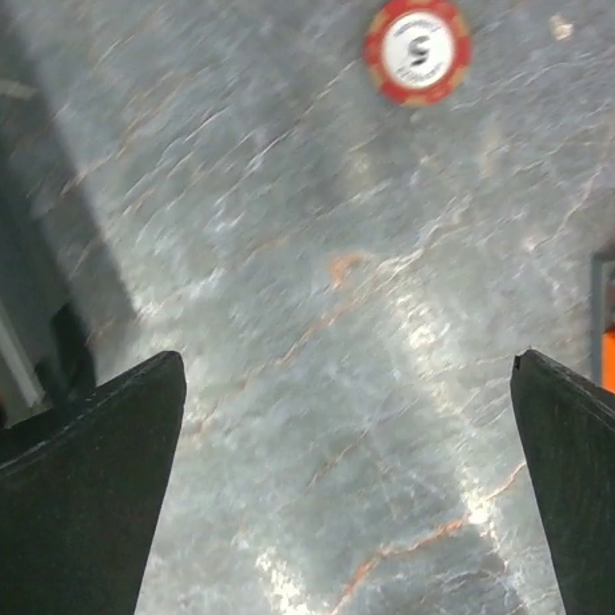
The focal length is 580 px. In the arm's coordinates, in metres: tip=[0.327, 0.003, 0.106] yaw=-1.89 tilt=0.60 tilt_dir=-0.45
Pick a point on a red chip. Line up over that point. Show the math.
Red chip: at (416, 40)
Going straight down, the gripper lands at: (330, 270)
Gap right in the image ~ 0.034 m
Gap up in the image ~ 0.089 m
Image right, in the arm's axes = (cos(yaw), sin(yaw)) = (cos(-1.89), sin(-1.89)) = (-0.314, -0.949)
Image up, in the arm's axes = (-sin(yaw), cos(yaw)) = (0.949, -0.314)
Move = gap right * image right + gap up * image up = 0.034 * (-0.314, -0.949) + 0.089 * (0.949, -0.314) = (0.074, -0.060) m
Goal = tip + move = (0.327, 0.003) + (0.074, -0.060) = (0.401, -0.057) m
Distance to move = sqrt(0.074**2 + (-0.060)**2) = 0.095 m
Lined up before the move (within 0.02 m)? 0.095 >= 0.02, so no
